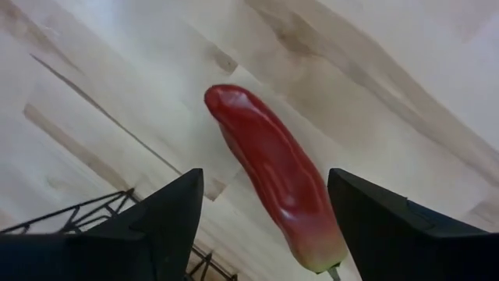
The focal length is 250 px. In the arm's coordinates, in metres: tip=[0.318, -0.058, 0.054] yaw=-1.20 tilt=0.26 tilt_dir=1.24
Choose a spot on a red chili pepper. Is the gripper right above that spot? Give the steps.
Red chili pepper: pixel (272, 176)
Spot straight below the gripper: (277, 163)
Gap right in the picture ≈ -0.003 m
Gap up in the picture ≈ -0.007 m
Picture right, in the arm's axes = (cos(yaw), sin(yaw)) = (cos(-1.20), sin(-1.20)) = (0.362, -0.932)
Picture up, in the arm's axes = (-sin(yaw), cos(yaw)) = (0.932, 0.362)
Move = gap right * picture right + gap up * picture up = -0.003 * (0.362, -0.932) + (-0.007) * (0.932, 0.362) = (-0.008, 0.000) m
Target = tip + move = (0.318, -0.058) + (-0.008, 0.000) = (0.310, -0.058) m
Length of the move = sqrt((-0.008)^2 + 0.000^2) = 0.008 m
Lined up (within 0.02 m)? 0.008 < 0.02, so yes
